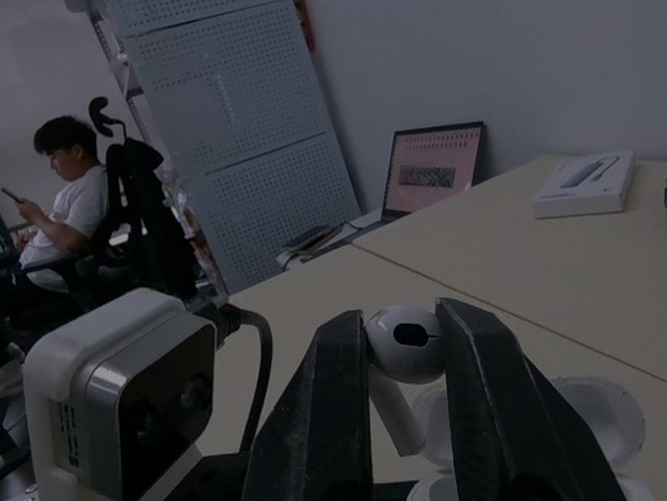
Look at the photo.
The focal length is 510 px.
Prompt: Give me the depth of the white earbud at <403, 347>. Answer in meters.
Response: 0.092 metres.

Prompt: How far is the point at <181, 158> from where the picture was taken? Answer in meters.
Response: 1.375 metres.

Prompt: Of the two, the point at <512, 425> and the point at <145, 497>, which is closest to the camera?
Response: The point at <512, 425>.

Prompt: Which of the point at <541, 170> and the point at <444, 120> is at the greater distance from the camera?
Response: The point at <444, 120>.

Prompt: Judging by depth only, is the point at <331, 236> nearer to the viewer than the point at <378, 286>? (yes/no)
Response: No.

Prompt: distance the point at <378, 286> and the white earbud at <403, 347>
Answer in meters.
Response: 0.487 metres.

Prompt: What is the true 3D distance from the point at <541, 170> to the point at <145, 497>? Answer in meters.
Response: 0.770 metres.

